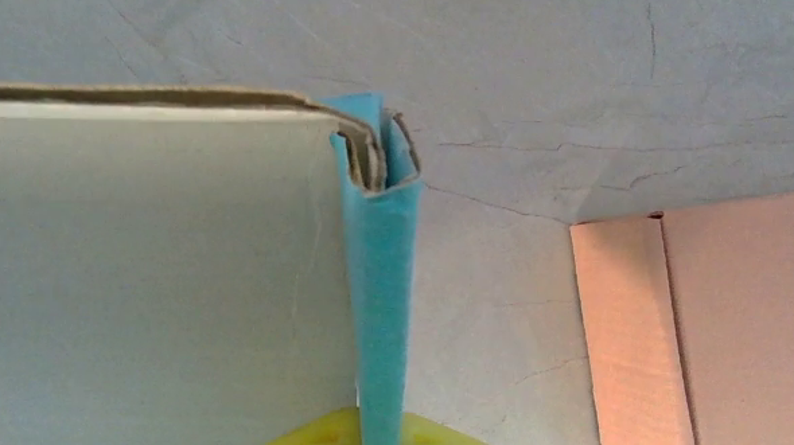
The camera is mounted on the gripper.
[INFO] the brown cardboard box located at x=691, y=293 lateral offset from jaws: Right by 98 mm
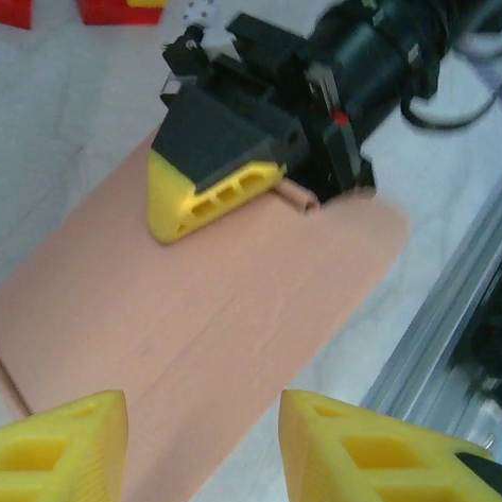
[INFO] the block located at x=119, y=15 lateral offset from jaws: Left by 62 mm
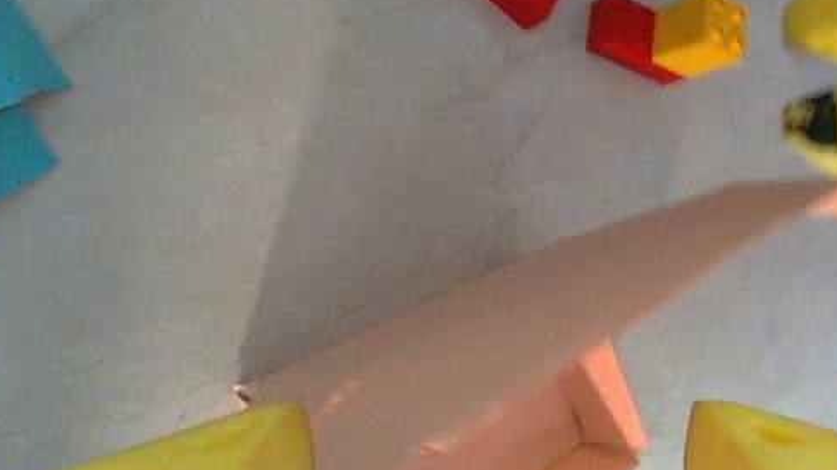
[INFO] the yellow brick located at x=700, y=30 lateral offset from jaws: Right by 108 mm
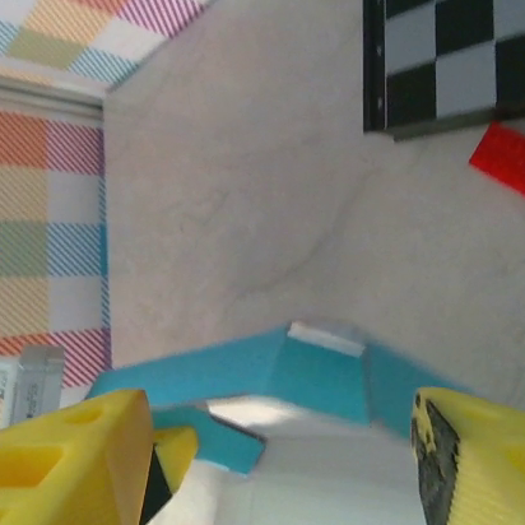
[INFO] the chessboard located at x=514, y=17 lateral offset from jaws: Right by 141 mm
